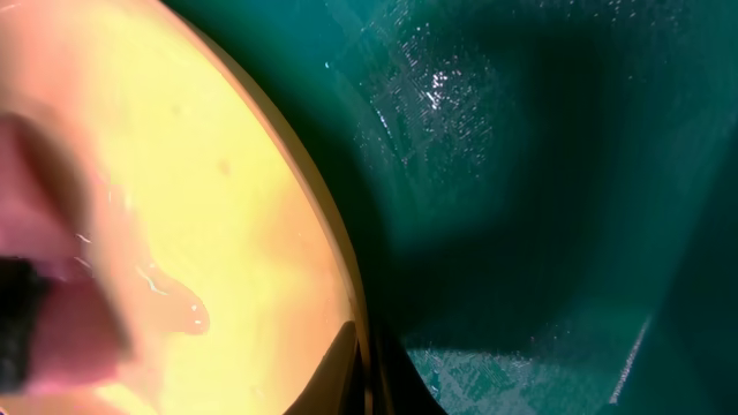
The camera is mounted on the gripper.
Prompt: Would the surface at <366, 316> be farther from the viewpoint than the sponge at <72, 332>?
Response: No.

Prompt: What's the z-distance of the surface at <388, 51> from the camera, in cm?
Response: 7.6 cm.

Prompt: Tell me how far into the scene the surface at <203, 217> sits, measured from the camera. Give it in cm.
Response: 10.0 cm.

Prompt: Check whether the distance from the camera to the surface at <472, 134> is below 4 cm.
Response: No.

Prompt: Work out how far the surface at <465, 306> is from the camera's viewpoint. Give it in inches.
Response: 3.5 in.

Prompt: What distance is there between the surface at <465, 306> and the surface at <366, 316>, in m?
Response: 0.025 m.

